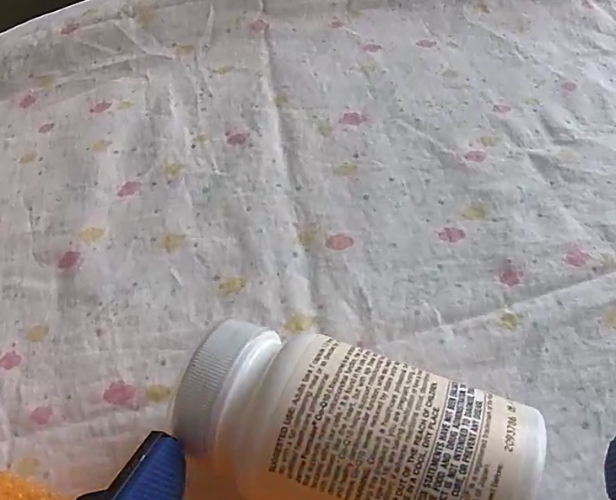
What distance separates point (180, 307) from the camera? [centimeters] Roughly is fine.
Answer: 17 centimeters
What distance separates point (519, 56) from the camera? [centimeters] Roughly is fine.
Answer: 25 centimeters
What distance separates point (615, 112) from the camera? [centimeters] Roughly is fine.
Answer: 22 centimeters
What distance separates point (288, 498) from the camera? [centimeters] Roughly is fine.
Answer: 10 centimeters
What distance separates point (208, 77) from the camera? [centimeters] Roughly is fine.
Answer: 24 centimeters
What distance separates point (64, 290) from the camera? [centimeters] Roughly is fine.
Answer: 18 centimeters
